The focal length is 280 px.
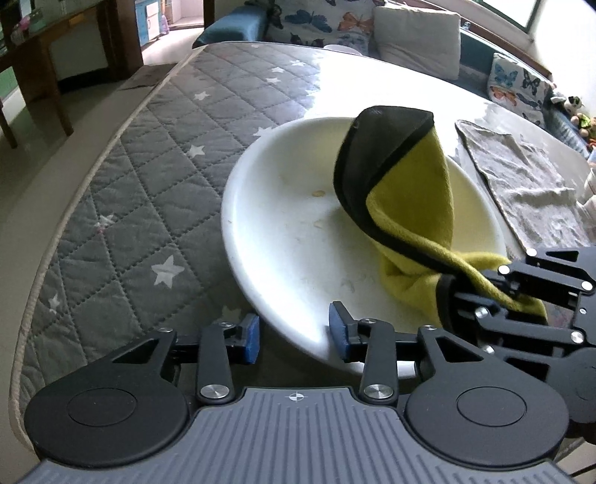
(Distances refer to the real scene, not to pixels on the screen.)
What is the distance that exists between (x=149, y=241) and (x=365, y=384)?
193mm

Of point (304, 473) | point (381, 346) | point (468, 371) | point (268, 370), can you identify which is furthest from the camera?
point (268, 370)

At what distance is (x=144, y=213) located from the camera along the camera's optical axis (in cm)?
21.2

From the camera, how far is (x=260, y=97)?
0.323 metres

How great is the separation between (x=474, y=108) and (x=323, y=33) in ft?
3.887

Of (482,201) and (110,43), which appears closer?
(482,201)

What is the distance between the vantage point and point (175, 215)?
0.214 m

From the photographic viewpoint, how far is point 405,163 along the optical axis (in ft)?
0.586

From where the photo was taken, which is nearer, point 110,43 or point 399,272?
point 399,272

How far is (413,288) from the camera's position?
0.548ft

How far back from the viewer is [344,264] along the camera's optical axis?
0.658ft

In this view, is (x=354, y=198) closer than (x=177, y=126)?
Yes

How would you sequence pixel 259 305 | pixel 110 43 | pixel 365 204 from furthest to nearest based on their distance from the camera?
1. pixel 110 43
2. pixel 365 204
3. pixel 259 305

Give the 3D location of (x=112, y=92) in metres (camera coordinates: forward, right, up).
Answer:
(1.481, -1.346, 1.113)

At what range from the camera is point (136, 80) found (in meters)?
1.577

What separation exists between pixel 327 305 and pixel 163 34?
3.538 m

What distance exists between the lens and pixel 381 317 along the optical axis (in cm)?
18.0

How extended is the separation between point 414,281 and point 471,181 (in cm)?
12.7

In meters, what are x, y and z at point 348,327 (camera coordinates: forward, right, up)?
(0.109, 0.021, -0.034)

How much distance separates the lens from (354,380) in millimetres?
162

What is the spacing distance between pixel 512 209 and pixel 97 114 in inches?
81.83

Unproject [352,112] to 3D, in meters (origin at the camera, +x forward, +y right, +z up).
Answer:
(0.326, 0.072, 0.171)
